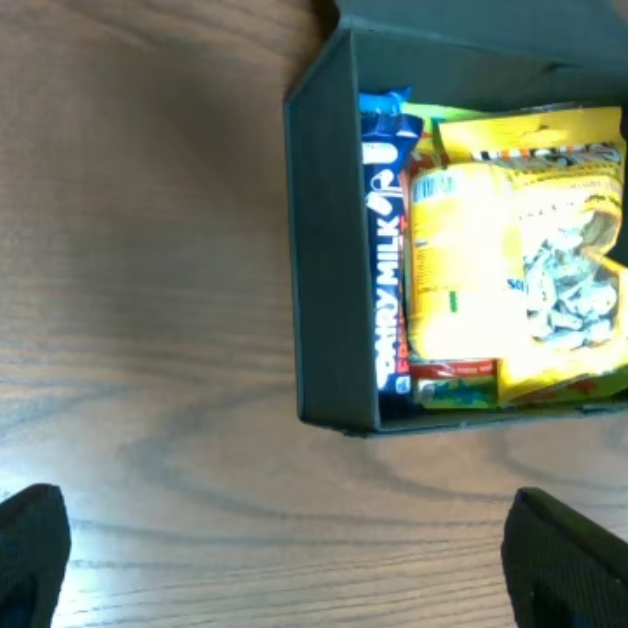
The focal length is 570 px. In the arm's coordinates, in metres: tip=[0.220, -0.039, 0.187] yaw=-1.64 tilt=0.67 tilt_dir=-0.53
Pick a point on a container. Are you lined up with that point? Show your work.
Container: pixel (320, 262)
Where the gripper would land, going straight down: (146, 432)
Gap right in the picture ≈ 0.077 m
Gap up in the picture ≈ 0.085 m
Picture right, in the arm's axes = (cos(yaw), sin(yaw)) = (cos(-1.64), sin(-1.64)) = (-0.069, -0.998)
Picture up, in the arm's axes = (-sin(yaw), cos(yaw)) = (0.998, -0.069)
Move = gap right · picture right + gap up · picture up = 0.077 · (-0.069, -0.998) + 0.085 · (0.998, -0.069) = (0.080, -0.083) m
Goal = tip + move = (0.220, -0.039) + (0.080, -0.083) = (0.300, -0.122) m
Distance to move = √(0.080² + (-0.083)²) = 0.115 m
Lined up (within 0.02 m)? 0.115 ≥ 0.02, so no
